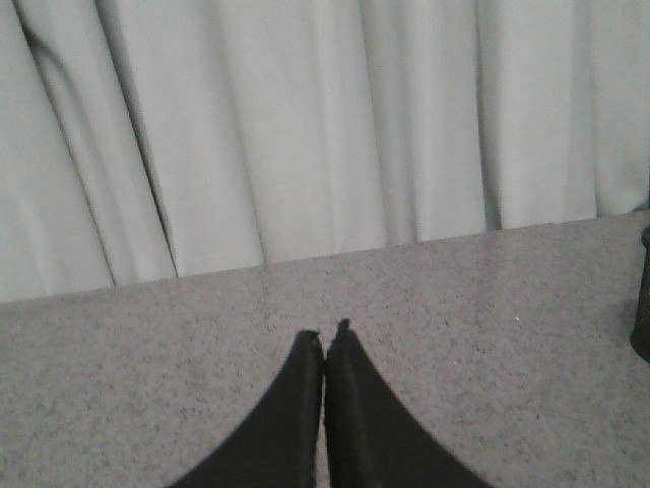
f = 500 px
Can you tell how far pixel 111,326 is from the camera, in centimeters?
I'd estimate 51.3 centimeters.
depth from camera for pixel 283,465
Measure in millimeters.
Close to 65 millimeters.
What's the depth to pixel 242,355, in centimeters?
45.0 centimeters from the camera.
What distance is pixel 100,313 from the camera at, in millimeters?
Maybe 538 millimeters.
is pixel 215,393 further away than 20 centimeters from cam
Yep
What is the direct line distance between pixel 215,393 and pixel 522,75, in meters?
It comes to 0.472 meters.
